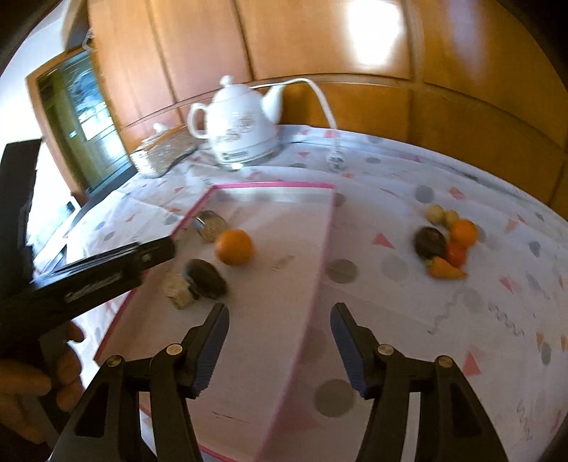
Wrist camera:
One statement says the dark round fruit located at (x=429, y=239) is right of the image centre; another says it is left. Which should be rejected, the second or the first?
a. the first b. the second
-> b. the second
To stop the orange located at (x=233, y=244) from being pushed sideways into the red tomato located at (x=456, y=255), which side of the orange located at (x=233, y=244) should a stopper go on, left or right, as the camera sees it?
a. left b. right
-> b. right
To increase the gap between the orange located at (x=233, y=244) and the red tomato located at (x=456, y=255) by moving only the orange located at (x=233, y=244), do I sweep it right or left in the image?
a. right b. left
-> b. left
